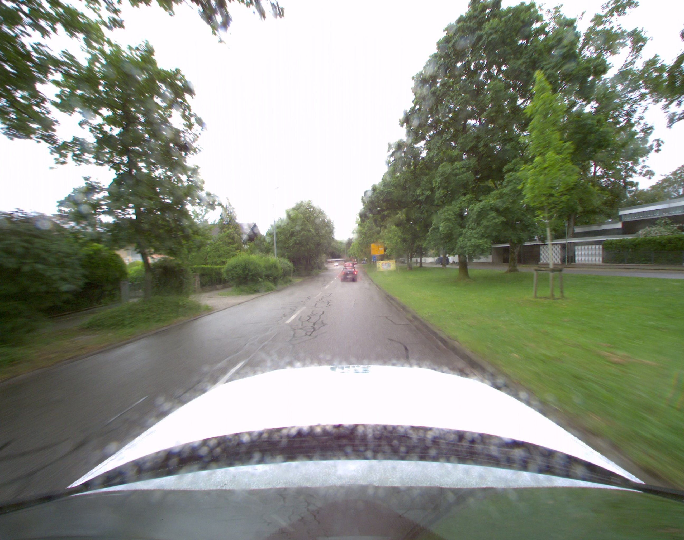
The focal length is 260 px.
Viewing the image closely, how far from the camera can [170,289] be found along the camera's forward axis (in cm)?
1043

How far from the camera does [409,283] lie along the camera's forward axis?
1817cm

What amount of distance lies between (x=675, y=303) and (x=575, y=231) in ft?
116

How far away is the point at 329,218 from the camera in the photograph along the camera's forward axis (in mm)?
42570

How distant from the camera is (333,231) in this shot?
41902 mm

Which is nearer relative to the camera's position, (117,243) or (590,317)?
(590,317)

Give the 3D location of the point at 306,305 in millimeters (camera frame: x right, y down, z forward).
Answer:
(-1628, 1494, 10382)

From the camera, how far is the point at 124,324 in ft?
25.1

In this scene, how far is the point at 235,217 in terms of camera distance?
37.4 m

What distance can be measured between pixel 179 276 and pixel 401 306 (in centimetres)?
898

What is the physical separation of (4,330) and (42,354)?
2.86ft

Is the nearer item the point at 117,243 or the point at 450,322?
the point at 450,322

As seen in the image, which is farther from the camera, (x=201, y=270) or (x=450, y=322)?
(x=201, y=270)

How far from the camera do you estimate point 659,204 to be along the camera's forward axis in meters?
27.2

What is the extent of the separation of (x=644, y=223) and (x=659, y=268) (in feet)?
41.7

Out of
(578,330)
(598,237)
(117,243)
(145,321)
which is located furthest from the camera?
(598,237)

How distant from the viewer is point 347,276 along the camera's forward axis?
26019 mm

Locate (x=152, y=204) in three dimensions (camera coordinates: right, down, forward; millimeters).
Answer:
(-5354, -1748, 7043)

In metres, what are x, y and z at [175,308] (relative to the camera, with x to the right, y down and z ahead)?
(-6.16, 1.42, 9.23)

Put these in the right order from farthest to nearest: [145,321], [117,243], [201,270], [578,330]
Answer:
[201,270] → [145,321] → [117,243] → [578,330]

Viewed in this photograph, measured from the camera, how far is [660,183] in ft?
139

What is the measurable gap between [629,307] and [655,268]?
22.0m

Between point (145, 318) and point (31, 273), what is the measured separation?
3.40 meters
